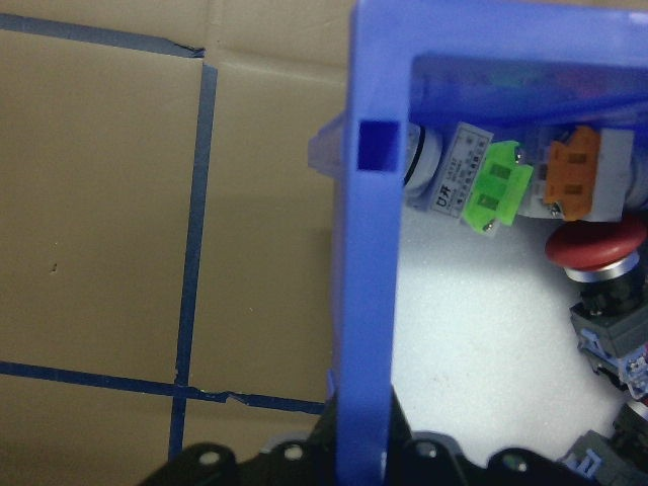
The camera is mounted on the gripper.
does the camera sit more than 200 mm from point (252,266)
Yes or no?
yes
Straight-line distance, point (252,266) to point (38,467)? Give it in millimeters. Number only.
229
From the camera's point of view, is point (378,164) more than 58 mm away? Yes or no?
yes
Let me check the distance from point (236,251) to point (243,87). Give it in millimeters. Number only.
111
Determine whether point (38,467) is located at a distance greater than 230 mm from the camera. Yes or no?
yes
